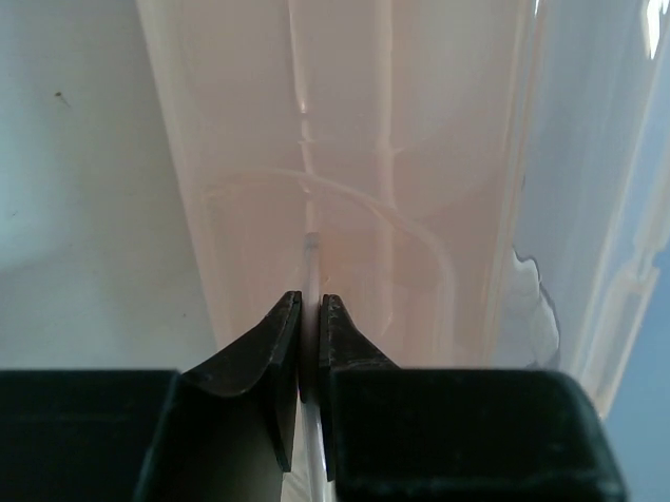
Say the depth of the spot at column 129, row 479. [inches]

1.1 inches

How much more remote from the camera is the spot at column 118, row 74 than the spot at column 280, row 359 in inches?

7.5 inches

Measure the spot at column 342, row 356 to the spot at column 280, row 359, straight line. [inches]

0.5 inches

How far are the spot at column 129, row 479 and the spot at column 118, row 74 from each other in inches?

12.3 inches

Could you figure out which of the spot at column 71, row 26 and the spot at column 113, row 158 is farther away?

The spot at column 113, row 158

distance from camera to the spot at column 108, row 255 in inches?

11.4 inches

